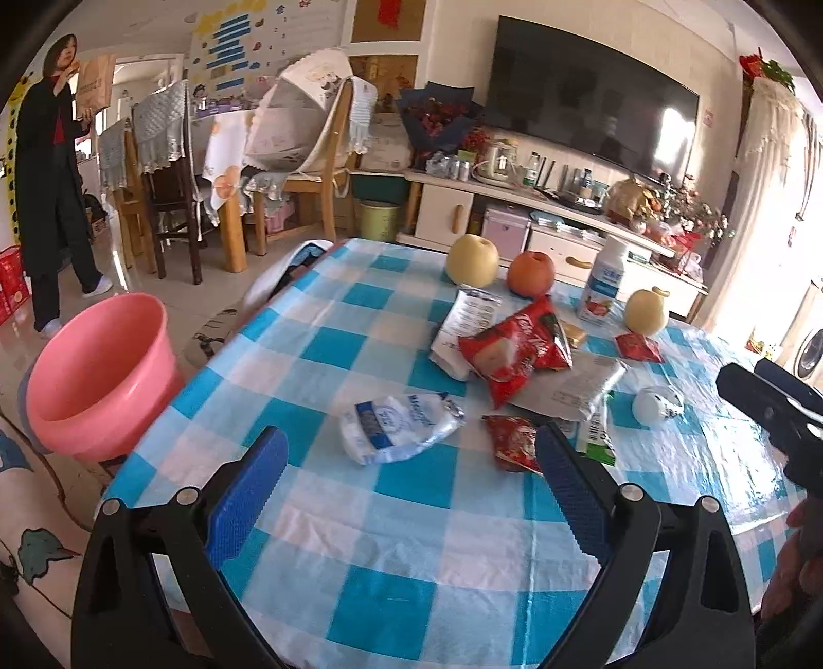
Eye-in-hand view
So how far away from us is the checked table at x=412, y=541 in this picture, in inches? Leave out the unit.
7
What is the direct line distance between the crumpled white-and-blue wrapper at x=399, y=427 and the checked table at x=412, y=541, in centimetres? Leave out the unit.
8
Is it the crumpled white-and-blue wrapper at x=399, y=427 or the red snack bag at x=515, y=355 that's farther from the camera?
red snack bag
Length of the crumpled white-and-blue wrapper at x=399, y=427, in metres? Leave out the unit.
0.10
